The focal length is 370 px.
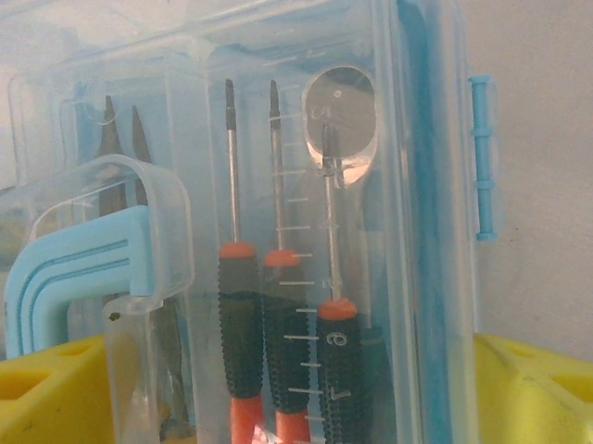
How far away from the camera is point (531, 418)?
6.8cm

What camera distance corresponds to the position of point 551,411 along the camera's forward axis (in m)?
0.063

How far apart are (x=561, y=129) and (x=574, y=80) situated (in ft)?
0.068

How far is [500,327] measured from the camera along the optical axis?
6.50 inches

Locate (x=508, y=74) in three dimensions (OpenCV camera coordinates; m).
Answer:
(0.096, -0.066, 0.162)

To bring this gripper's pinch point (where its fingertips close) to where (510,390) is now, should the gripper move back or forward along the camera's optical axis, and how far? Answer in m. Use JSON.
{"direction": "back", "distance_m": 0.020}

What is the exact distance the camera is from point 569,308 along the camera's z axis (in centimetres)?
15.6

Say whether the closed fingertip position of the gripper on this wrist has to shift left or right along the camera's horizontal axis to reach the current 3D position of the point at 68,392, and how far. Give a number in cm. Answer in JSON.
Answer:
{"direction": "left", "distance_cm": 4.4}

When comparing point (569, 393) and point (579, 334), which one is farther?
point (579, 334)

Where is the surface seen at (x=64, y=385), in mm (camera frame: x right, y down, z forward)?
(-43, 30, 67)

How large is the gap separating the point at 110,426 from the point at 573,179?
0.187m

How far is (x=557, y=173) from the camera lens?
15.5 cm

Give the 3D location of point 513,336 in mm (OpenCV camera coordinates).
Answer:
(99, 52, 163)

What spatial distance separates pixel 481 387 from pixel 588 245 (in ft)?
0.357

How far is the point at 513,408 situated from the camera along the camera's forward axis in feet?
0.242

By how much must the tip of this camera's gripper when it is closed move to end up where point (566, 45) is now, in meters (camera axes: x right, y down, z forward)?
(0.115, -0.109, 0.061)

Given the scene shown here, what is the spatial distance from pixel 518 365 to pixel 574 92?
0.139 meters

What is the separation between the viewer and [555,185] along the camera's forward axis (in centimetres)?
15.5

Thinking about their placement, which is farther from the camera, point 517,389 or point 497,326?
point 497,326

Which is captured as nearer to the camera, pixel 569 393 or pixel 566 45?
pixel 569 393

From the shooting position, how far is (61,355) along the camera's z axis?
77mm

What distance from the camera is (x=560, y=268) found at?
0.156m

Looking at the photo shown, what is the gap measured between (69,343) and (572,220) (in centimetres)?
18.7

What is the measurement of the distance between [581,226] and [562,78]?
0.064 metres

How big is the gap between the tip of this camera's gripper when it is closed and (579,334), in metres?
0.137
